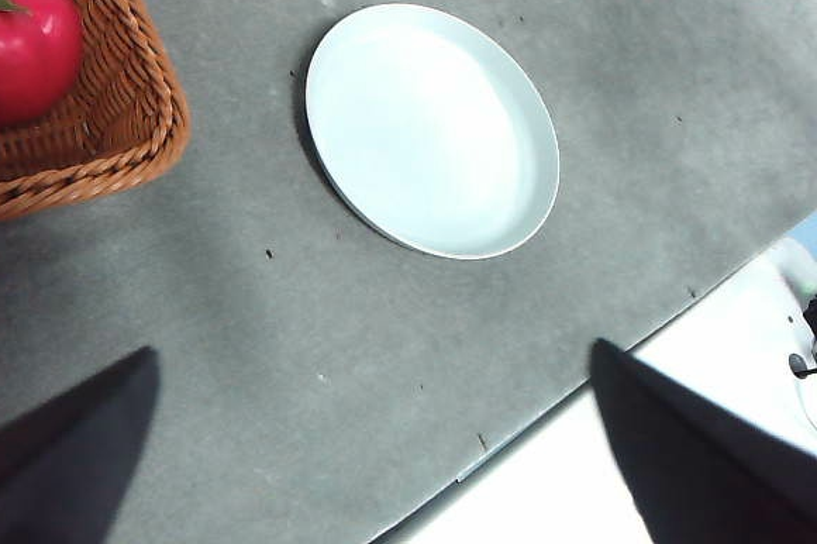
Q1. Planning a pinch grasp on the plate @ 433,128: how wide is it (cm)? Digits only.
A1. 18.7

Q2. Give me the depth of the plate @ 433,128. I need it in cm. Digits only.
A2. 43.4

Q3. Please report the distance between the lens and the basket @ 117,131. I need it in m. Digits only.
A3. 0.314

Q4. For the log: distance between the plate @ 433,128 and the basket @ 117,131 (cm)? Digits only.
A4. 20.5

